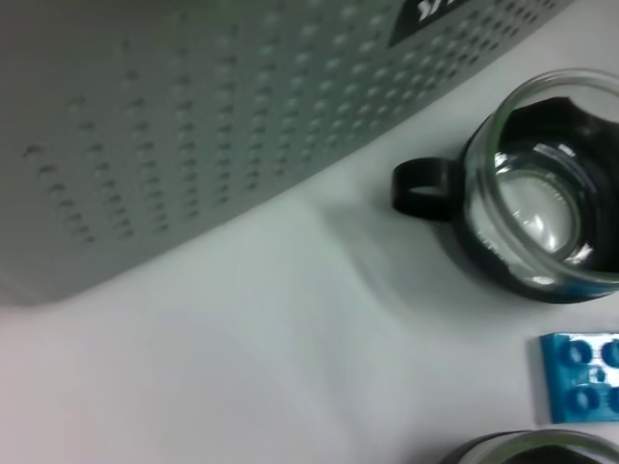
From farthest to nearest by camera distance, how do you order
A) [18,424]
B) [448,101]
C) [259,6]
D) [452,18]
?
[448,101]
[18,424]
[452,18]
[259,6]

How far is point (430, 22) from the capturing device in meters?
0.179

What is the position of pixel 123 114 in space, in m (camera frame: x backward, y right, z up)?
(-0.129, -0.036, 0.023)

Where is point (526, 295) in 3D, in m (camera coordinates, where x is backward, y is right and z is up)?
(-0.241, 0.076, -0.022)

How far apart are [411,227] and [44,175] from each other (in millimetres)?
159

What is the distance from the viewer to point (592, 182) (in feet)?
0.868

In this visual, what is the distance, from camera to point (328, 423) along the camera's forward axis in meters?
0.235

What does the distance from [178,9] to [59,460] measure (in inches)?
6.59

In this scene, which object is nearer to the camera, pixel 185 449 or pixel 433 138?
pixel 185 449

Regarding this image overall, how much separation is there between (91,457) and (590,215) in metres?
0.201

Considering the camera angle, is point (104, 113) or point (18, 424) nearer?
point (104, 113)

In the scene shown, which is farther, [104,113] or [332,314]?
[332,314]

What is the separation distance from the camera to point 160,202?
0.184 meters

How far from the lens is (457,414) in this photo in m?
0.243

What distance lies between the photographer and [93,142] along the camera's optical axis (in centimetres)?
13.2

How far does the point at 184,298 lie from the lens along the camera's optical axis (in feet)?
0.788

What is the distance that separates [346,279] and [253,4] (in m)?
0.146

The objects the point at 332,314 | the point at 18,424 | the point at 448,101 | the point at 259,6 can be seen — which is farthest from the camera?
the point at 448,101

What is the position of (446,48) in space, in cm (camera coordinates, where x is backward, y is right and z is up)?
(-20.6, 4.1, 5.5)

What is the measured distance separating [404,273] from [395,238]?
0.046 ft

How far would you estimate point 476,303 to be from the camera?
25.7 centimetres

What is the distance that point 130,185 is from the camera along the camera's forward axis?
0.529ft

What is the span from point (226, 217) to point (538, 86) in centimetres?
11.5
